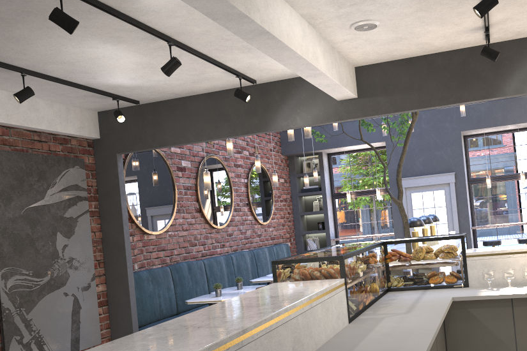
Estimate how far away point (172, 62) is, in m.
4.16
